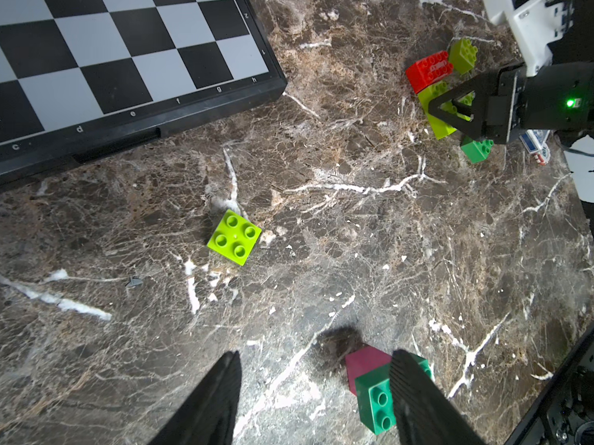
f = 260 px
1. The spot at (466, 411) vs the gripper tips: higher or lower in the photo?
lower
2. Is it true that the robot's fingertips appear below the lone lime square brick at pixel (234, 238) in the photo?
yes
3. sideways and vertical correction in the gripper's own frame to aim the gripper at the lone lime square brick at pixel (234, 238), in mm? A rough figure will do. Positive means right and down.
[-60, 23]
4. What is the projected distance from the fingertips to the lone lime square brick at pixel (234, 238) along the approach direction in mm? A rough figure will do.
115
